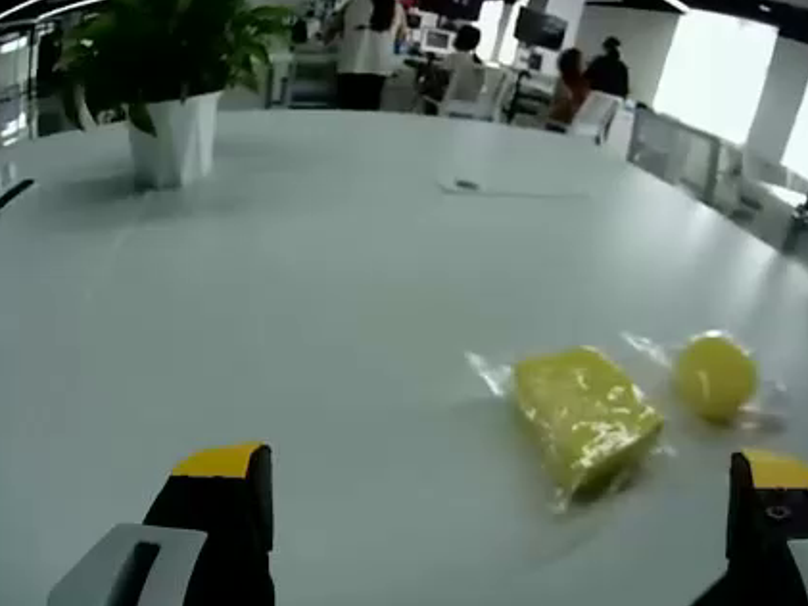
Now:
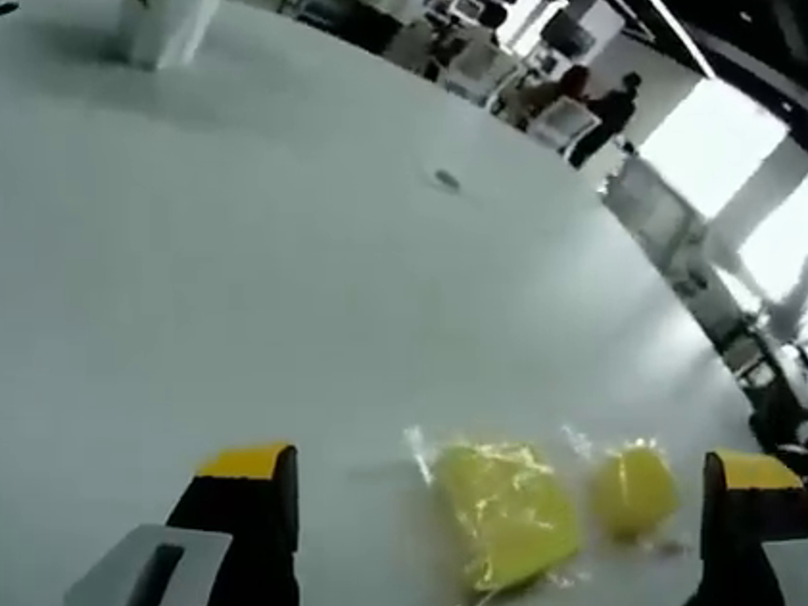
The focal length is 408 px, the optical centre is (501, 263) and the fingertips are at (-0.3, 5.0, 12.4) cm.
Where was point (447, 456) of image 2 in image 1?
[512, 372]
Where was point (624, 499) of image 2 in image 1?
[706, 395]
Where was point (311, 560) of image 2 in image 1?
[406, 488]
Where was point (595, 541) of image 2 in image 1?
[683, 421]
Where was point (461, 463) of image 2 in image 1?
[525, 374]
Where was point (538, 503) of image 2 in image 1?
[608, 393]
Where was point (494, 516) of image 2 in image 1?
[566, 414]
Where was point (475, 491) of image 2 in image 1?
[542, 396]
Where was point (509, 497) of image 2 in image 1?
[578, 395]
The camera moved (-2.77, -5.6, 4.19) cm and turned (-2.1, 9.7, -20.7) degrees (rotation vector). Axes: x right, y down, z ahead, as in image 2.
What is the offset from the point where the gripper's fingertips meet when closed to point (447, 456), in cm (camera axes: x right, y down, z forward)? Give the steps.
Same point in image 1: (512, 372)
Lens distortion: too large to triangulate
Estimated depth ≈ 20.9 cm
Right of the camera ≈ -3.1 cm
Down from the camera ≈ 10.8 cm
Offset = (right, down, depth) - fingertips = (-3.1, 10.8, 20.9) - (-0.3, 5.0, 12.4) = (-2.8, 5.8, 8.5) cm
Between the fingers? no
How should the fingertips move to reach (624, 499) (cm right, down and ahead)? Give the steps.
Same point in image 1: (706, 395)
Lens distortion: too large to triangulate
Estimated depth ≈ 26.8 cm
Right of the camera ≈ 9.6 cm
Down from the camera ≈ 18.3 cm
Offset = (right, down, depth) - fingertips = (9.6, 18.3, 26.8) - (-0.3, 5.0, 12.4) = (9.9, 13.3, 14.4) cm
Between the fingers? no
